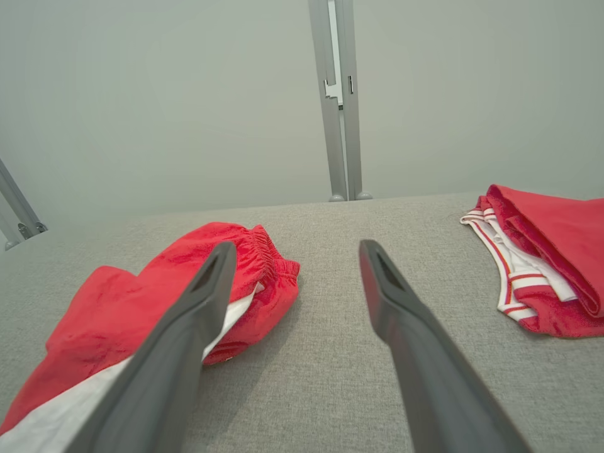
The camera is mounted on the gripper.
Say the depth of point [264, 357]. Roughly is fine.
about 24 centimeters
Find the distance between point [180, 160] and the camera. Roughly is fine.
about 77 centimeters
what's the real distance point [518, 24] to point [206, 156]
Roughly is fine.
about 68 centimeters
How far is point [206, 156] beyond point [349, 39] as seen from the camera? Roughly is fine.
about 16 centimeters
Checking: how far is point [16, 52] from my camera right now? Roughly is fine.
about 68 centimeters
